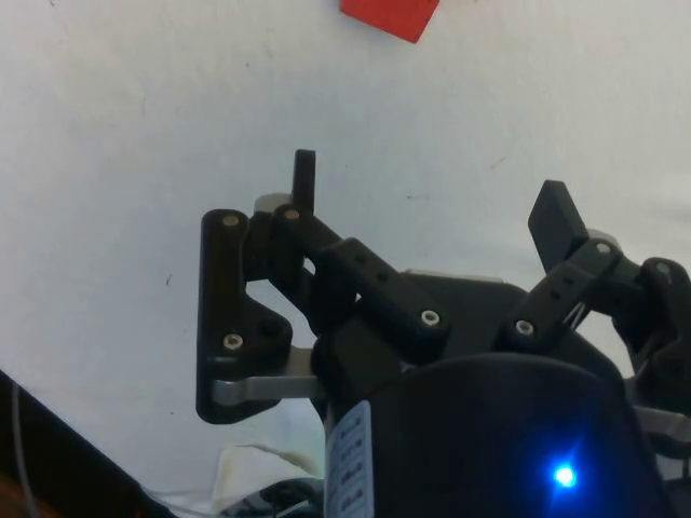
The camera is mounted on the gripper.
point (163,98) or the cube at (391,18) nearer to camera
the cube at (391,18)
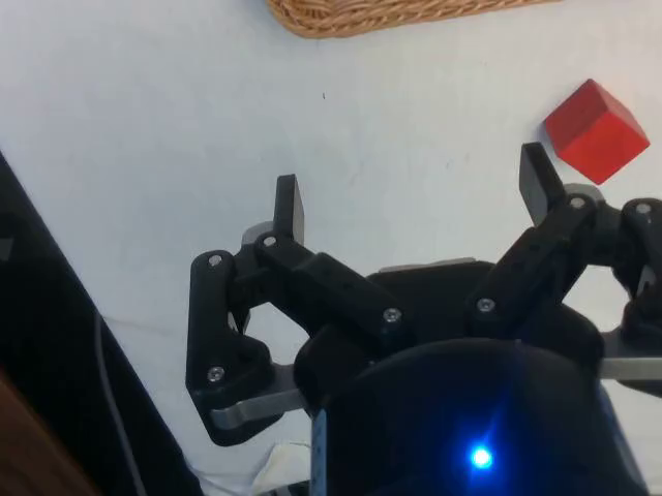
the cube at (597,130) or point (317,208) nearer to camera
the cube at (597,130)
